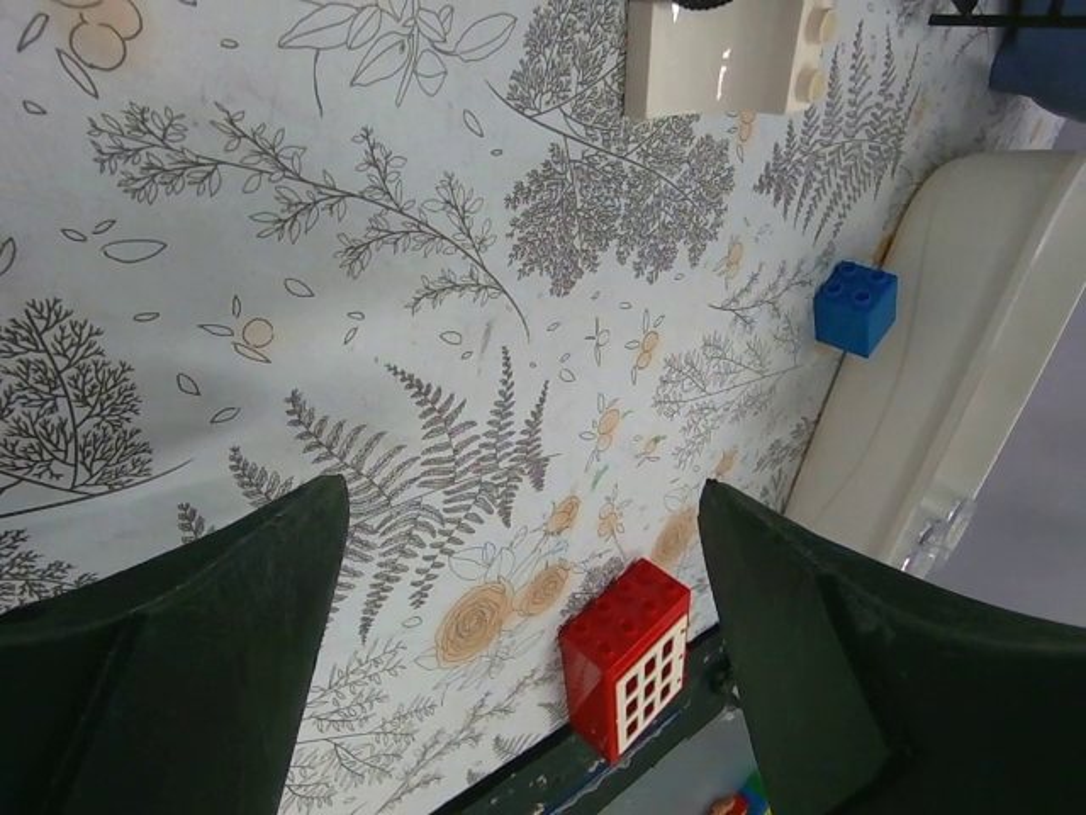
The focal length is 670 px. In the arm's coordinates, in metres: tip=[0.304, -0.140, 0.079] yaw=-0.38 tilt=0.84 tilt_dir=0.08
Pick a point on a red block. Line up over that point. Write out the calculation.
Red block: at (623, 646)
Spot straight below the gripper: (371, 398)
Error right in the image ≈ 0.099 m
Error up in the image ≈ -0.163 m
Image right, in the arm's axes = (cos(yaw), sin(yaw)) = (cos(-0.38), sin(-0.38)) = (0.929, -0.371)
Image up, in the arm's axes = (-sin(yaw), cos(yaw)) = (0.371, 0.929)
Move = error right × image right + error up × image up = 0.099 × (0.929, -0.371) + (-0.163) × (0.371, 0.929) = (0.031, -0.188) m
Target = tip + move = (0.304, -0.140) + (0.031, -0.188) = (0.335, -0.328) m
Length of the move = √(0.031² + (-0.188)²) = 0.191 m
Lined up already (within 0.02 m)? 0.191 ≥ 0.02, so no
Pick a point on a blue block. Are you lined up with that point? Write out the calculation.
Blue block: at (857, 297)
Spot straight below the gripper: (371, 398)
Error right in the image ≈ 0.282 m
Error up in the image ≈ -0.038 m (measured parallel to the ground, though from here the point appears above the landing spot)
Image right, in the arm's axes = (cos(yaw), sin(yaw)) = (cos(-0.38), sin(-0.38)) = (0.929, -0.371)
Image up, in the arm's axes = (-sin(yaw), cos(yaw)) = (0.371, 0.929)
Move = error right × image right + error up × image up = 0.282 × (0.929, -0.371) + (-0.038) × (0.371, 0.929) = (0.248, -0.140) m
Target = tip + move = (0.304, -0.140) + (0.248, -0.140) = (0.552, -0.280) m
Length of the move = √(0.248² + (-0.140)²) = 0.285 m
Lined up (within 0.02 m)? 0.285 ≥ 0.02, so no
